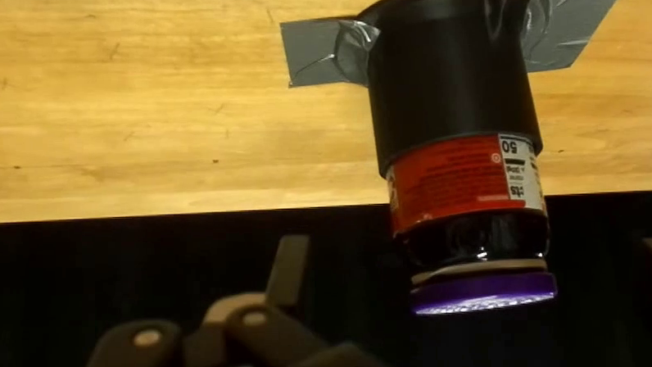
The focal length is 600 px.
Does the camera see the spot at pixel <256, 208> from a shorter distance than the spot at pixel <235, 166>? -> No.
How much distance separates the camera from the spot at pixel <329, 146>? -> 18.1 in.
Give me the direct distance from the spot at pixel <6, 188> to the elastic at <480, 270>. It may not be in the frame, in which case answer "skip". -> 15.6 in.
